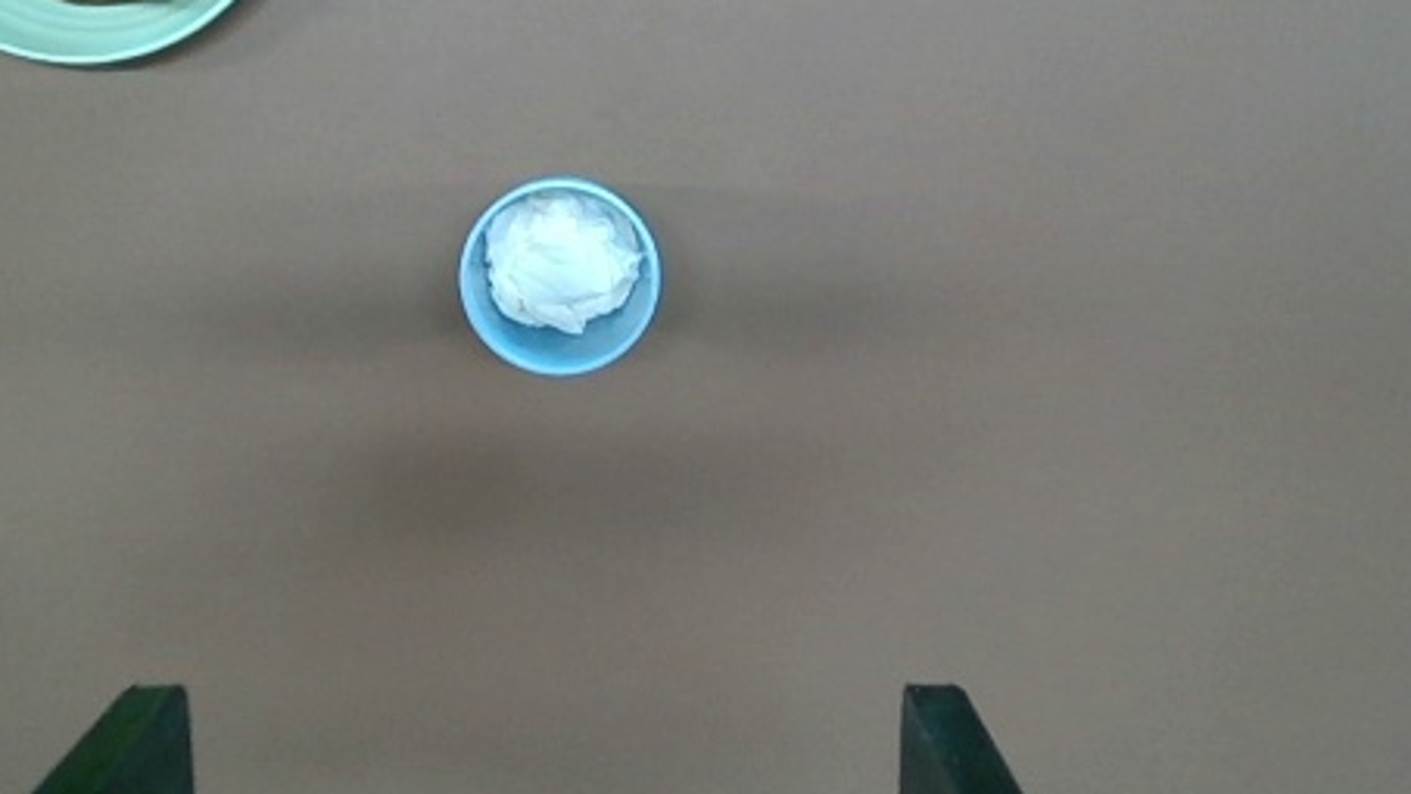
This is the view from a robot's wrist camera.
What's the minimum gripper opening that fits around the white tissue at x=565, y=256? About 2.6in.
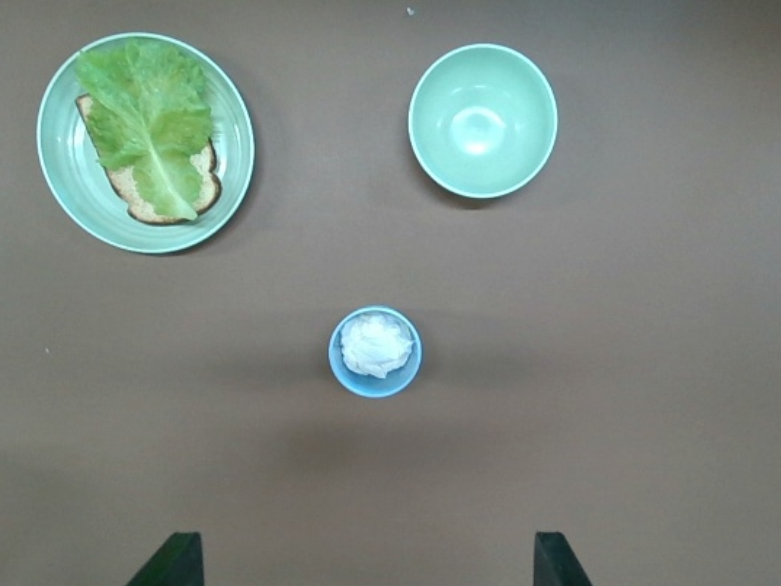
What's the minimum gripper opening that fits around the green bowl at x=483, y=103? About 5.4in.
